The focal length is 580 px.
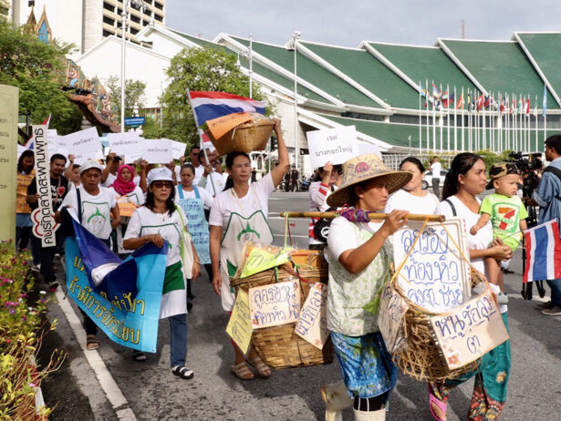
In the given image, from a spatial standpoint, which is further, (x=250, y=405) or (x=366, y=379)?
(x=250, y=405)

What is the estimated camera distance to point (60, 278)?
935 centimetres

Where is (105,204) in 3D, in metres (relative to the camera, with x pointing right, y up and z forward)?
(-2.21, 0.07, 7.33)

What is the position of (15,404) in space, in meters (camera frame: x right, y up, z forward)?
(-1.37, -1.00, 2.97)

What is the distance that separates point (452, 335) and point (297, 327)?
1.01m

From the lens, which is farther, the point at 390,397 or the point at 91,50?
the point at 91,50

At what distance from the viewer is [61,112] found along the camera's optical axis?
32.5 metres

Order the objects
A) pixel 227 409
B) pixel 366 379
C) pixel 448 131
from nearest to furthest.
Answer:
pixel 366 379, pixel 227 409, pixel 448 131

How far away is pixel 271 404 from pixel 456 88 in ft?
245

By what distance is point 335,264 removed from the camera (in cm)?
314

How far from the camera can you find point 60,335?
6285mm

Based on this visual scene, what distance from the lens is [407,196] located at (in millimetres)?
4986

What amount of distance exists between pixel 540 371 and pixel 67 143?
8.17 meters

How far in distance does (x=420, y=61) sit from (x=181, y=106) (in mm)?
46323

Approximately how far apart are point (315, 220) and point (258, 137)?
7.33 ft

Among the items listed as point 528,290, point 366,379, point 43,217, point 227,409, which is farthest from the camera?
point 43,217

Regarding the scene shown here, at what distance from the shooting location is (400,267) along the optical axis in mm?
2873

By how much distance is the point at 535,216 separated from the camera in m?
9.29

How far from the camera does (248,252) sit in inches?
146

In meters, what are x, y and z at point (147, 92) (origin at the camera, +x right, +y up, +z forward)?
(-13.97, 12.38, 61.14)

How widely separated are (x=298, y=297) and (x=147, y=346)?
6.18 ft

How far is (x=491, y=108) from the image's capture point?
68.5m
